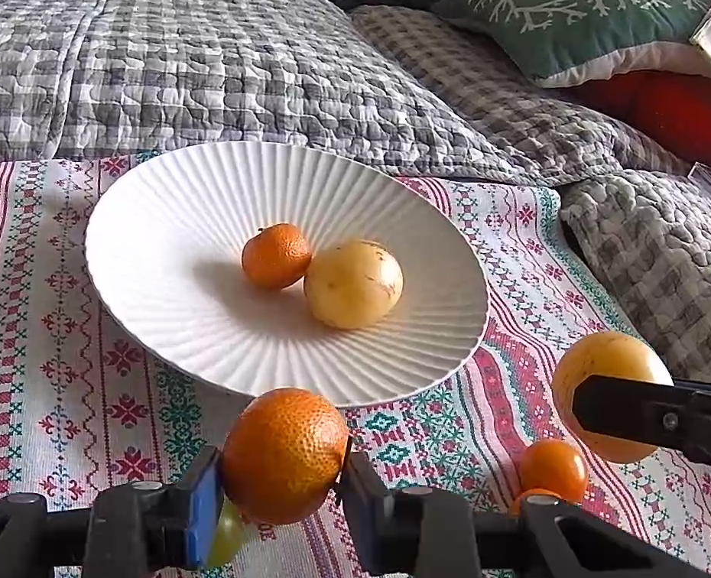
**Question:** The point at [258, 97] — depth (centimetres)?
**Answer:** Somewhere near 41.0 centimetres.

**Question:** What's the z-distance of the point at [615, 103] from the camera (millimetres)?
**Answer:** It's 596 millimetres away.

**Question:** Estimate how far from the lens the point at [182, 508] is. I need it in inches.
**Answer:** Estimated at 3.9 inches.

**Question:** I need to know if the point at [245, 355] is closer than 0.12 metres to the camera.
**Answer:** No

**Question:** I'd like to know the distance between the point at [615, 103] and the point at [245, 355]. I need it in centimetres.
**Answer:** Just about 55.6 centimetres.

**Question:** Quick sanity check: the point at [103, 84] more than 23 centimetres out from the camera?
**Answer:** Yes

